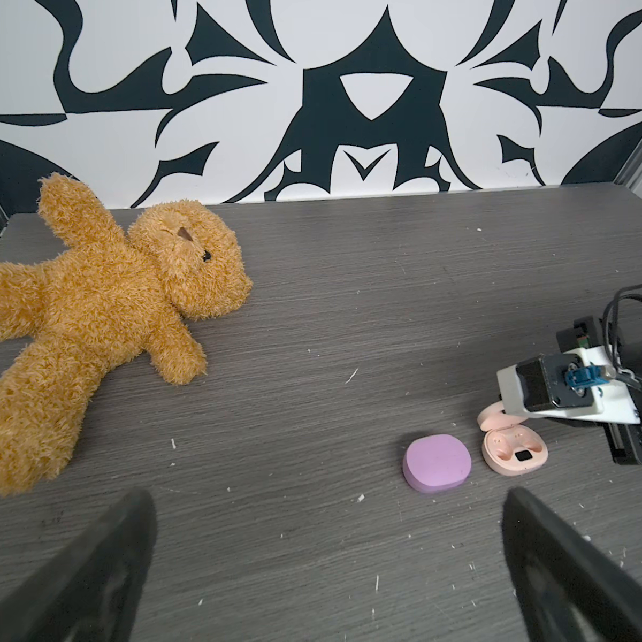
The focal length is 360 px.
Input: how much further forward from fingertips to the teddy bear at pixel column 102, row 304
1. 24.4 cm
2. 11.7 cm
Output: 1
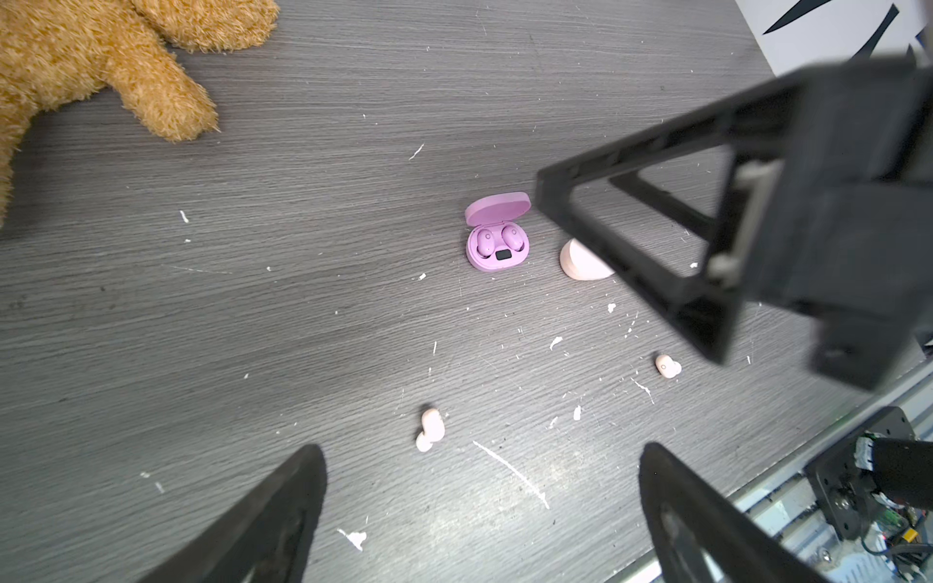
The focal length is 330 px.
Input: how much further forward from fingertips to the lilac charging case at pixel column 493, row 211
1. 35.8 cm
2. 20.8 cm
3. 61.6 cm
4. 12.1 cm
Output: 2
